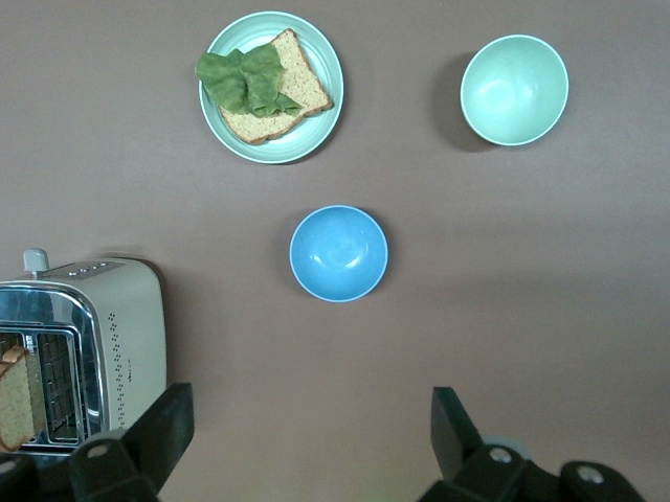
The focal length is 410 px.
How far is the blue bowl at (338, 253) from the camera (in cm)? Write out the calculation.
Physical size: about 13.5 cm
Edge pixels: (304, 288), (373, 219)
Size in pixels = sqrt((373 - 304)^2 + (288 - 219)^2) = 98 px
Depth = focal length * physical size / size in pixels = 410 * 13.5 / 98 = 56.5 cm
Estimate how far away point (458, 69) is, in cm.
55.9
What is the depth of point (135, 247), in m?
0.62
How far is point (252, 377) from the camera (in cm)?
65.0
